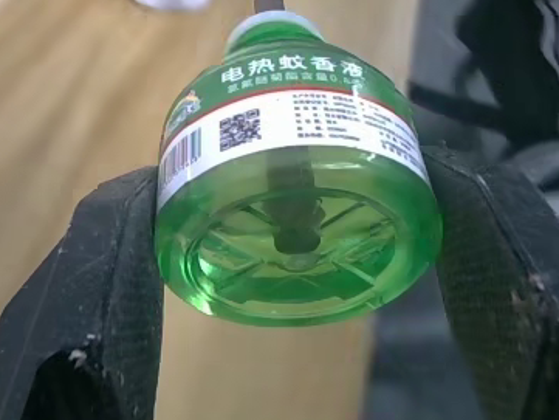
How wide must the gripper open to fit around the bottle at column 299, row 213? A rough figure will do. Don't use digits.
forty-seven millimetres
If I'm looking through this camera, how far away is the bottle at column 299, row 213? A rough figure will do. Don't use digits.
eighty-three millimetres
